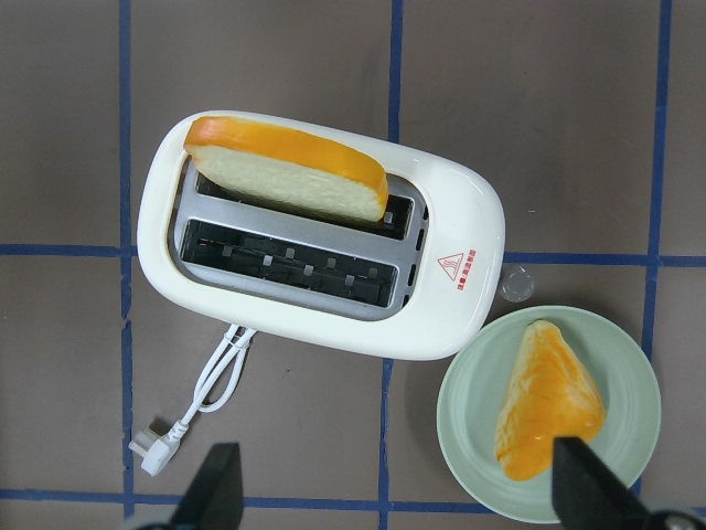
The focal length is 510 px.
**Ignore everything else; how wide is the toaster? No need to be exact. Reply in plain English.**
Roughly 5 inches.

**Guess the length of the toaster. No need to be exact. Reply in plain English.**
Somewhere around 9 inches.

